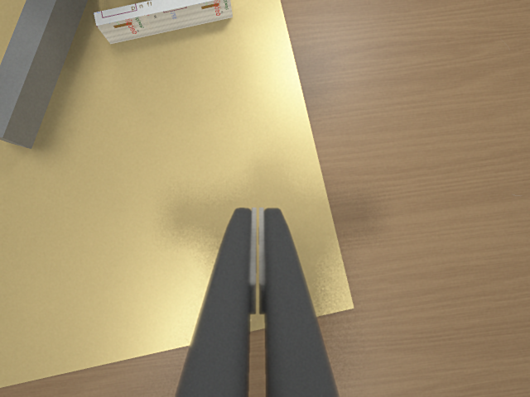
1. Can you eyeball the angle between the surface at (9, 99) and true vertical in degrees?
90
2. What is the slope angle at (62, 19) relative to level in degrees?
90
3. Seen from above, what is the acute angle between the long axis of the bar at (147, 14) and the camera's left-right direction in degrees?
13
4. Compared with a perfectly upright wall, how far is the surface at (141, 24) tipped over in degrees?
0
